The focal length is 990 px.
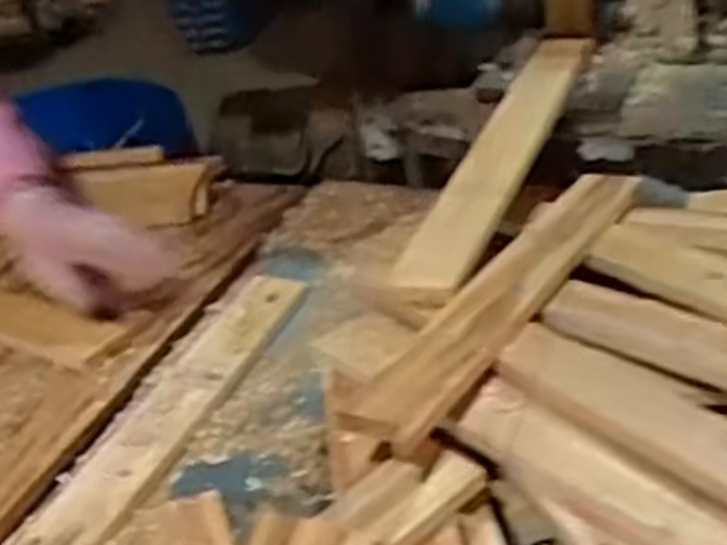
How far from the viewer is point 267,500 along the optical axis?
778mm

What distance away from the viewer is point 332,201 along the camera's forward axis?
1.21 m

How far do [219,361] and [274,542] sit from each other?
1.066 ft

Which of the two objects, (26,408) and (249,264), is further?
(249,264)

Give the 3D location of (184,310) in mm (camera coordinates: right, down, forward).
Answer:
(-180, 40, 1020)

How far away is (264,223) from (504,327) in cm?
47.6

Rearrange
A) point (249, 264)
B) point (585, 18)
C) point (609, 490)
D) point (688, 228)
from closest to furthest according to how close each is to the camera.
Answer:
point (609, 490) < point (688, 228) < point (249, 264) < point (585, 18)

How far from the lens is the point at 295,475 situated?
795mm

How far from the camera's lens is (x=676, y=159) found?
3.467 feet

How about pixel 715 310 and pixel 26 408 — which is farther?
pixel 26 408

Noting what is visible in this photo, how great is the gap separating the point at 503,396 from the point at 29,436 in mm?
436

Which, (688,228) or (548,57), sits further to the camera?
(548,57)

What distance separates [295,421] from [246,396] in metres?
0.06

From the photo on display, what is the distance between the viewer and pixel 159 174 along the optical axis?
123.5cm

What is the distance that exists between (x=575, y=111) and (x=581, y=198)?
14.8 cm

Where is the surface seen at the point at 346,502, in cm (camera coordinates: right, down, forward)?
(-1.1, 15.3, 65.0)

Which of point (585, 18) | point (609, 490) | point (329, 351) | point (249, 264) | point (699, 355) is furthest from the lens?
point (585, 18)

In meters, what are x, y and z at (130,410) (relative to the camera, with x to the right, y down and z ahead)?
(-0.204, 0.123, 0.880)

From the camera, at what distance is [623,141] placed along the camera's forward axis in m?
1.08

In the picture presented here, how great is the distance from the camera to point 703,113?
3.490ft

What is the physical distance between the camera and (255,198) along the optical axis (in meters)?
1.23

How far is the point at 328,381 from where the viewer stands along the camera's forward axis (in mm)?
782

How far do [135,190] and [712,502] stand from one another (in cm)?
86.9
